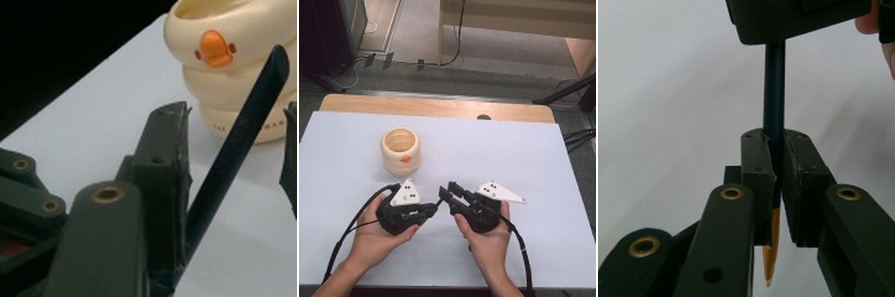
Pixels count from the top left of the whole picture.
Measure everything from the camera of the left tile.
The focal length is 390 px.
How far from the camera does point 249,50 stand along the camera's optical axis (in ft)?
0.73

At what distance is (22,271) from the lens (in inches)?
2.76

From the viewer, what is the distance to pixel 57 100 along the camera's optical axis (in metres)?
0.52

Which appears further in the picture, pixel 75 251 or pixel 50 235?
pixel 50 235

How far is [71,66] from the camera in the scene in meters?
1.07

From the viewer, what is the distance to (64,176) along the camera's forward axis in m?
0.37

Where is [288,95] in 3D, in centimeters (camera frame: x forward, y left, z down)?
(24.7, -9.4, -3.6)

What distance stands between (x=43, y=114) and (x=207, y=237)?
12.79 inches

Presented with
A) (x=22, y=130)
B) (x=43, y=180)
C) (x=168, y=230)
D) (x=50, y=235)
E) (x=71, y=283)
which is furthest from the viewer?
(x=22, y=130)

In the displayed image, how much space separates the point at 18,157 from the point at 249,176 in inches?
6.12

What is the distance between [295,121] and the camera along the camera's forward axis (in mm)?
97

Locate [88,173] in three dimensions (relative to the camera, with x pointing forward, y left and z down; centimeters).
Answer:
(35.2, 5.1, 2.2)

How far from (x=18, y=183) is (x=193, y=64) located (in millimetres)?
141

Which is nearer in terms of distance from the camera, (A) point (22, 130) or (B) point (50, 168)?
(B) point (50, 168)

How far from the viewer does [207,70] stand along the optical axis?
9.56 inches

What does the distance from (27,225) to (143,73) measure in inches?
13.48

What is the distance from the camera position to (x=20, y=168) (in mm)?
149
